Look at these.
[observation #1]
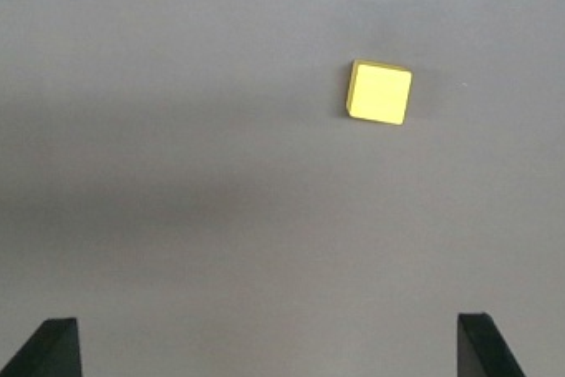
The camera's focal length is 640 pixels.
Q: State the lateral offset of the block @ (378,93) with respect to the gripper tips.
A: 76 millimetres to the right
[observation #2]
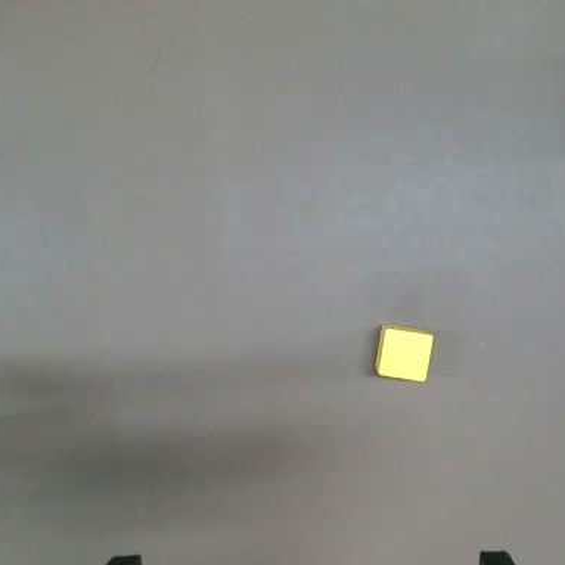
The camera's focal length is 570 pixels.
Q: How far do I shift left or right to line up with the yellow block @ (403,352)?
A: 70 millimetres to the right
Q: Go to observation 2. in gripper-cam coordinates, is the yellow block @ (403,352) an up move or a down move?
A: up
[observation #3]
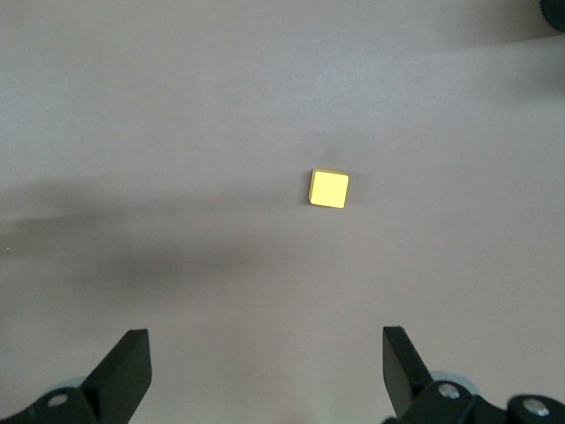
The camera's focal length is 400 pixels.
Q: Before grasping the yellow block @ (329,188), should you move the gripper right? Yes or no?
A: yes
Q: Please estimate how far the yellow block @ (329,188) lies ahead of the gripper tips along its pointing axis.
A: 430 millimetres
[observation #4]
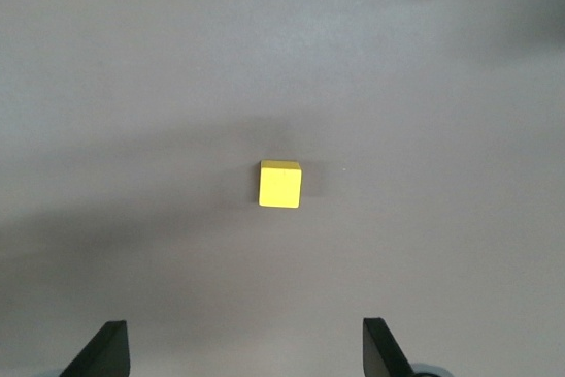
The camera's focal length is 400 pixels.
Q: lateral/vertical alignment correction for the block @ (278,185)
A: 22 millimetres to the right, 16 millimetres up
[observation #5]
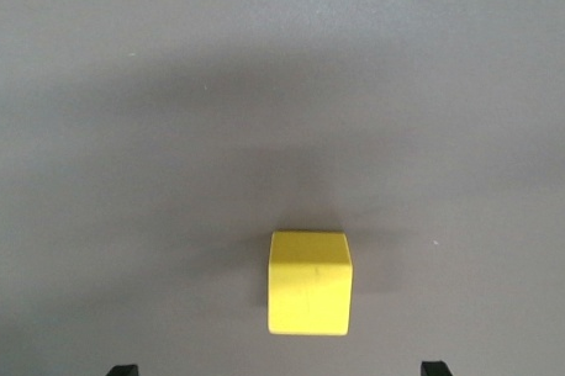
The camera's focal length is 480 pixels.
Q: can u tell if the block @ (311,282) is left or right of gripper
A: right
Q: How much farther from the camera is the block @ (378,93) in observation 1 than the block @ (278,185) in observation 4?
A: 95 millimetres
